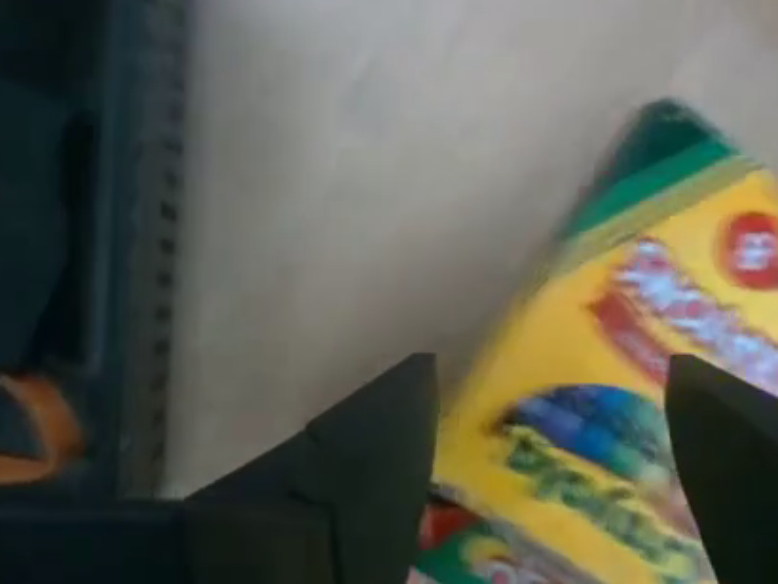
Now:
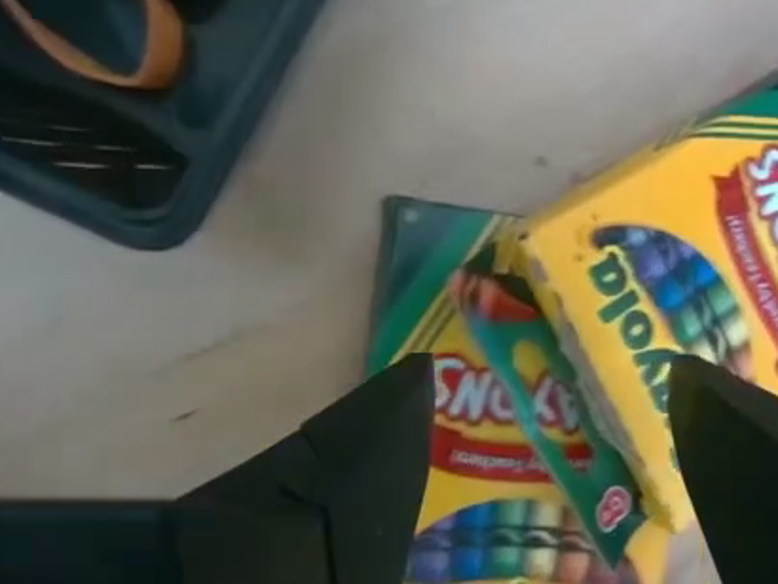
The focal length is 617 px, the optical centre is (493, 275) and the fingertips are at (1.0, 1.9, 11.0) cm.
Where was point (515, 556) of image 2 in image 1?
out of view
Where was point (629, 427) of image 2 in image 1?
[606, 580]
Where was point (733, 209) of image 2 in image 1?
[619, 325]
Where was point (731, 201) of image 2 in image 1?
[614, 319]
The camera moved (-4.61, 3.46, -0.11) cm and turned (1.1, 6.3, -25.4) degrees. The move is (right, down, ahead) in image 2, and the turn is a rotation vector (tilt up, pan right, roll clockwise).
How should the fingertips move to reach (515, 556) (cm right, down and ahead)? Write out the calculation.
Same point in image 1: out of view, so can't triangulate
Estimated depth ≈ 13.2 cm
Right of the camera = (x - centre x) × depth / focal length = (515 - 493) × 13.2 / 617 = 0.5 cm
Down from the camera = (y - centre y) × depth / focal length = (556 - 275) × 13.2 / 617 = 6.0 cm
From the fingertips = (right, down, depth) - fingertips = (0.5, 6.0, 13.2) - (1.0, 1.9, 11.0) = (-0.5, 4.1, 2.2) cm
Between the fingers? no
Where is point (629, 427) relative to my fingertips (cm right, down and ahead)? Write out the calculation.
Same point in image 1: (606, 580)
Lens distortion: small
With the camera's turn undone = (606, 580) rotated by (-1.1, -6.3, 25.4) degrees = (395, 598)
Shift in x = 395 - 629 = -234 px
Pixels from centre = 395 - 493 = -98 px
Depth = (focal length × move right - pixels from centre × move ahead) / shift = (617 × (-4.61) - (-98) × (-0.11)) / (-234) = (-2844.37 - 10.78) / (-234) = -2855.15 / (-234) = 12.2 cm
Right of the camera = (x - centre x) × depth / focal length = (629 - 493) × 12.2 / 617 = 2.7 cm
Down from the camera = (y - centre y) × depth / focal length = (427 - 275) × 12.2 / 617 = 3.0 cm
From the fingertips = (right, down, depth) - fingertips = (2.7, 3.0, 12.2) - (1.0, 1.9, 11.0) = (1.7, 1.1, 1.2) cm
Between the fingers? maybe
